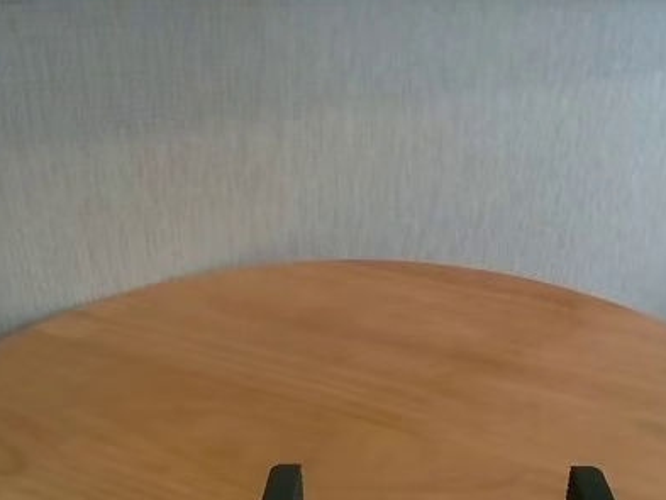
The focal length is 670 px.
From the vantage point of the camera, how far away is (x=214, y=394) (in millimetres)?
405

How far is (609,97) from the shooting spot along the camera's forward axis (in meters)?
0.848

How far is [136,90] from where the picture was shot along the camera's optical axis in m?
0.481

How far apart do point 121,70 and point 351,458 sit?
0.300 m

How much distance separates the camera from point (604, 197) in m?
0.928

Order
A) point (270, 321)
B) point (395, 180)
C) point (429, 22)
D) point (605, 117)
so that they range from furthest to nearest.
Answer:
1. point (605, 117)
2. point (395, 180)
3. point (429, 22)
4. point (270, 321)

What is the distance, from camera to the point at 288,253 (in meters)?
0.611

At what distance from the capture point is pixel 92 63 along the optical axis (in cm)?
45.7

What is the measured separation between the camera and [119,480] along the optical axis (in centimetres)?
33.7

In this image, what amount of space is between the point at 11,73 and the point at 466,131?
1.414ft

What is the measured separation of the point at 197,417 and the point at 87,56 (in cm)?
24.4

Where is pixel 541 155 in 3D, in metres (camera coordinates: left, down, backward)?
(-0.253, -0.115, -0.799)

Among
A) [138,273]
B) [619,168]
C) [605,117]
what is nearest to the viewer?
[138,273]

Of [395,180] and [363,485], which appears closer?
[363,485]

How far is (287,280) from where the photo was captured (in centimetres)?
54.4

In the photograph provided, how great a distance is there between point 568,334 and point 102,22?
0.379m

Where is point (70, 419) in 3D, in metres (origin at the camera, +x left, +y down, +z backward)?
(0.148, 0.096, -0.382)

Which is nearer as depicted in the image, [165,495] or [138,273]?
[165,495]

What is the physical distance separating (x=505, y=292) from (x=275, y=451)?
10.03 inches

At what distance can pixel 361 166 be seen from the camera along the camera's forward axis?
0.630 metres

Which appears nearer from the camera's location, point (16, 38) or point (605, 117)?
point (16, 38)

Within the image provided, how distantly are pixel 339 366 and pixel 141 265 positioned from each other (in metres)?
0.189

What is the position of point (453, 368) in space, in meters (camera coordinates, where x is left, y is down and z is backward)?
(-0.080, 0.078, -0.430)
